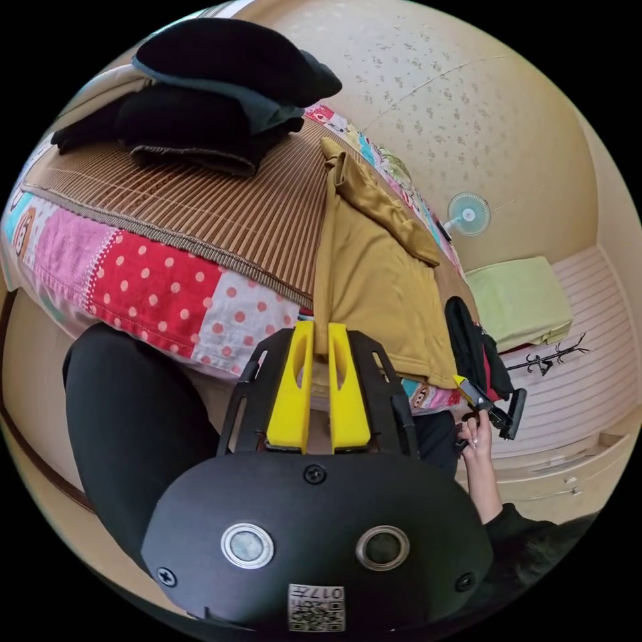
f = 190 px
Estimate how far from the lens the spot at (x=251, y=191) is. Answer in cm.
approx. 18.2 centimeters
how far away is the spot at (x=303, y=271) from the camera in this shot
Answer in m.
approx. 0.192 meters
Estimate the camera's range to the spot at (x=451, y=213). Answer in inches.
approx. 44.5 inches
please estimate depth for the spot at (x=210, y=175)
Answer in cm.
approx. 15.6 centimeters
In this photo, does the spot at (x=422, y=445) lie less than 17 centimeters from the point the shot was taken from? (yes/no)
no
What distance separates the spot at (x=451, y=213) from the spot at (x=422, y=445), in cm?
approx. 160.3 centimeters
